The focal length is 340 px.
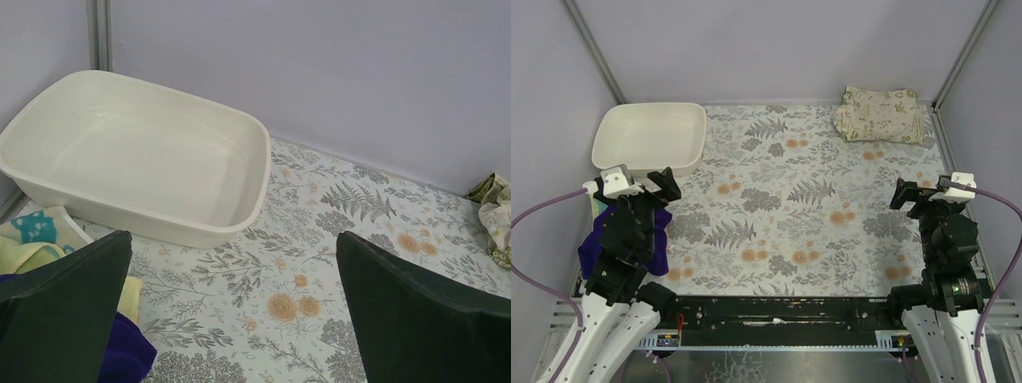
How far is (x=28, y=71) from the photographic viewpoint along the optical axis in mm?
466

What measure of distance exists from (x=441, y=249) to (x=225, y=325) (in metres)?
0.43

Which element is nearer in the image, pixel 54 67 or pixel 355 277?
pixel 355 277

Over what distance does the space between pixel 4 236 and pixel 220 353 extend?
11.52 inches

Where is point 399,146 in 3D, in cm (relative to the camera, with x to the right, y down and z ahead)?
(29.9, -9.3, 73.2)

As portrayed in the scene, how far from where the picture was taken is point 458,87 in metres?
0.63

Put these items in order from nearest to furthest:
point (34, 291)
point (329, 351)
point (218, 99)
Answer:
point (34, 291) < point (329, 351) < point (218, 99)

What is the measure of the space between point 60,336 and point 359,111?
675 millimetres

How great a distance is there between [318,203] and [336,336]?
0.24 metres

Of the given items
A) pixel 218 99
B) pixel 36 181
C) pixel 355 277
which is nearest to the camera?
pixel 355 277

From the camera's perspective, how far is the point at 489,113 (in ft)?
2.16

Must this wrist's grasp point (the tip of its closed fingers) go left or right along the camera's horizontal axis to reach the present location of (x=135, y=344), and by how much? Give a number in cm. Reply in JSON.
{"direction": "left", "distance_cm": 11.2}

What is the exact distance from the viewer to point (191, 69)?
66.1 cm

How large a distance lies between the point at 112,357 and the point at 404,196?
1.993 feet

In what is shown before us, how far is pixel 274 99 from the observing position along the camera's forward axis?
0.69 meters

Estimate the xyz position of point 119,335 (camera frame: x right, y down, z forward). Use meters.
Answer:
(-0.136, 0.144, 0.335)

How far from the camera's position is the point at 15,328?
0.07 m

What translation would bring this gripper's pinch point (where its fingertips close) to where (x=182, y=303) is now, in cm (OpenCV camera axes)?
(-8.3, 12.0, 27.9)

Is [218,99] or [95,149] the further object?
[218,99]

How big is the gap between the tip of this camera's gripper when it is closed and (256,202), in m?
0.32

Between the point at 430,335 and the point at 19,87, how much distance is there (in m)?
0.56

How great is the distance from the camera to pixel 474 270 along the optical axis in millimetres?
619

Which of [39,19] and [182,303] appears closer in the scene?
[182,303]

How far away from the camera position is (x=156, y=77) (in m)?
0.68

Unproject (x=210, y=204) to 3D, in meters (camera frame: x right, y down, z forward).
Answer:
(-0.073, 0.021, 0.549)

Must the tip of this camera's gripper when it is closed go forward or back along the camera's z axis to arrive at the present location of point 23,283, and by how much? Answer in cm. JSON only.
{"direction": "back", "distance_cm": 6.2}

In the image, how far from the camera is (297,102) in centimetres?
68.4
